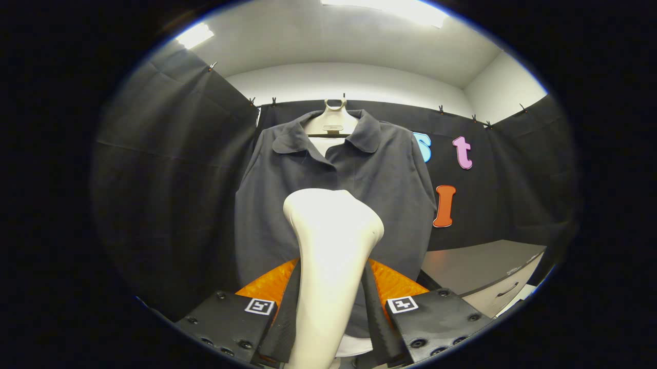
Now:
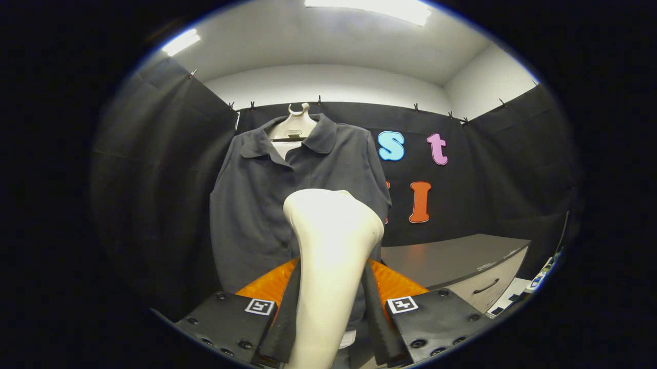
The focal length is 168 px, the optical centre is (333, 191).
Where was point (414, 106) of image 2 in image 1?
[439, 108]
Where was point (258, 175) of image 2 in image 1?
[294, 173]
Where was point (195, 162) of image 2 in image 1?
[214, 157]
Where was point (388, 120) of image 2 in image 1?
[415, 121]
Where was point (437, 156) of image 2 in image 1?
[462, 160]
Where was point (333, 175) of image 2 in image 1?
[379, 176]
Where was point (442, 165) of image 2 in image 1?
[467, 169]
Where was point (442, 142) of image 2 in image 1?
[467, 146]
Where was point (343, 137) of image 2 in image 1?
[387, 136]
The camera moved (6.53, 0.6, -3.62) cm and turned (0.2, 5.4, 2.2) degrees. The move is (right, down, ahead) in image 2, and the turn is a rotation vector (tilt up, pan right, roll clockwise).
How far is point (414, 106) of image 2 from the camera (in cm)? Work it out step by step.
Match in image 1: (439, 108)
Lens distortion: too large to triangulate
Depth by eye: about 122.1 cm
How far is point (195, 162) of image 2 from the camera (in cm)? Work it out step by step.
Match in image 1: (214, 157)
Lens distortion: too large to triangulate
Depth by eye: about 75.7 cm
